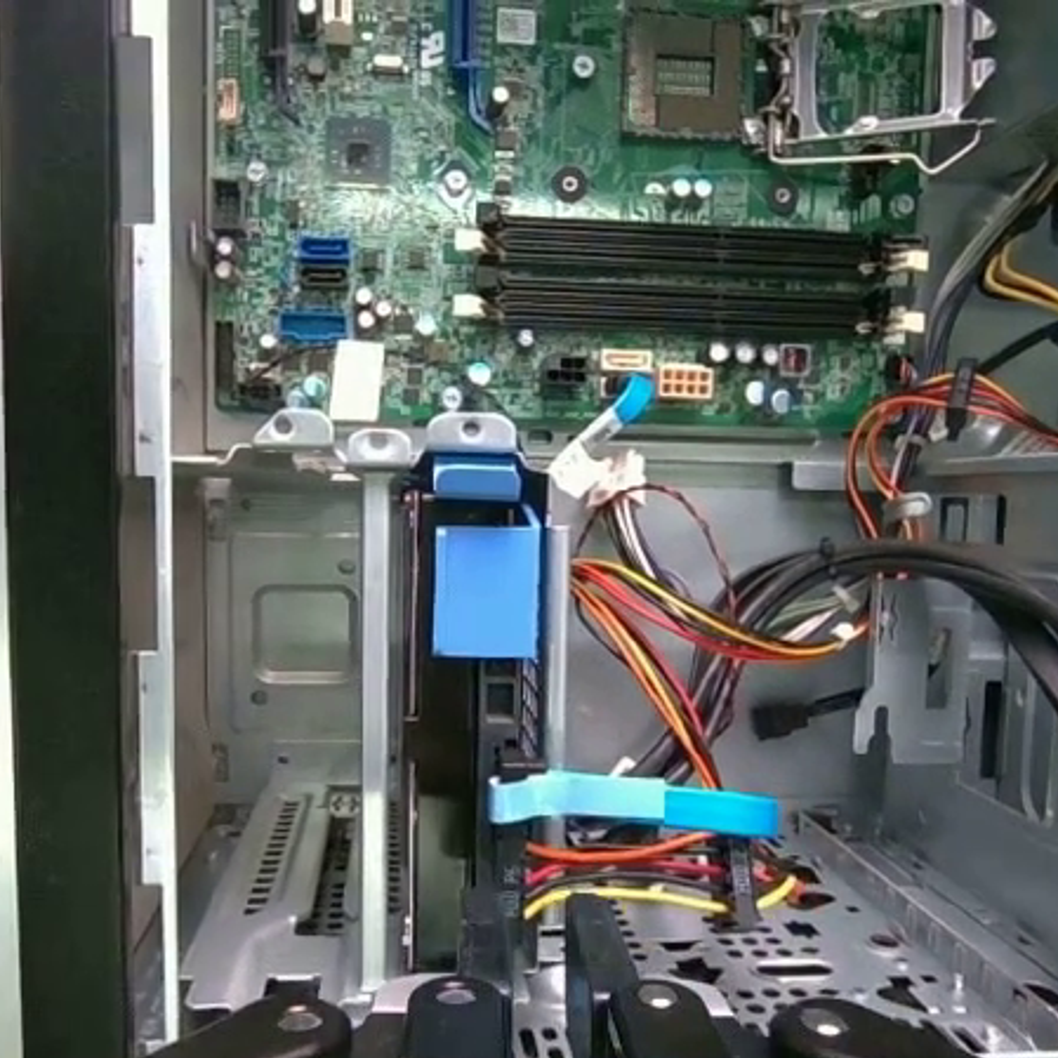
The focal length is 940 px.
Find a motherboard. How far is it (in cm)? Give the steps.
Location: (519, 199)
Edge pixels: (213, 215), (915, 215)
Apparent size = 915 − 213 = 702 px
Actual size ≈ 24.2 cm
Distance from the camera = focal length × actual size / apparent size = 940 × 24.2 / 702 = 32.4 cm
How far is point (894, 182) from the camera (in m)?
0.324
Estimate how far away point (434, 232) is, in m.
0.314
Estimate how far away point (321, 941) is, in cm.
22.1
